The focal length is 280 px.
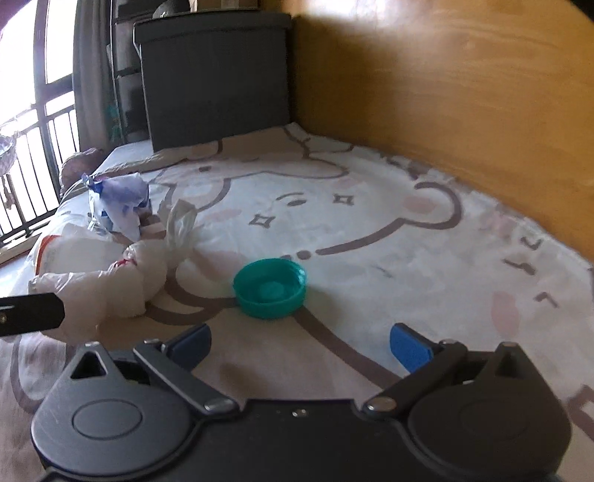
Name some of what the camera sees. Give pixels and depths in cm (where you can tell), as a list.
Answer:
- blue-printed plastic wrapper (118, 204): 19.8 cm
- knotted white plastic bag (123, 274): 15.7 cm
- orange strip (41, 251)
- cartoon-bear cover (371, 207): 29.9 cm
- teal cap (270, 288): 19.4 cm
- dark box-like cabinet (215, 77): 50.0 cm

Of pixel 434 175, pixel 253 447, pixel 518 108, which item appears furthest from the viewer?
pixel 434 175

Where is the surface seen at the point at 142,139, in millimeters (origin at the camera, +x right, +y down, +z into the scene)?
(-767, -561, 1067)

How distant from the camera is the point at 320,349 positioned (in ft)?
0.501

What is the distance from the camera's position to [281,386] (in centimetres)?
13.4

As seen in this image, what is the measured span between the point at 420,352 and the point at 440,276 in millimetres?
119

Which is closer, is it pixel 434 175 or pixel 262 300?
pixel 262 300

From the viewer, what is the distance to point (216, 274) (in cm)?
21.4

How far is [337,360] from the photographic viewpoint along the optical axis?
14.6 cm

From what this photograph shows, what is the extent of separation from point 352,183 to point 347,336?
249mm

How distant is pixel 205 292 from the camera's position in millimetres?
197

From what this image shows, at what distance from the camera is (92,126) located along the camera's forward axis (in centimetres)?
123.3

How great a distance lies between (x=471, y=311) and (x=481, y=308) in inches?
0.39

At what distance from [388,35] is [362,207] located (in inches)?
11.73

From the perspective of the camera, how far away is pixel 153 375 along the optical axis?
0.068 metres

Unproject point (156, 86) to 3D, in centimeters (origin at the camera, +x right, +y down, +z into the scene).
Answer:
(-31.7, -36.7, 45.0)

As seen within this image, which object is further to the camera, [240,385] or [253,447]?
[240,385]

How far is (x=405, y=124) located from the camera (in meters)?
0.369
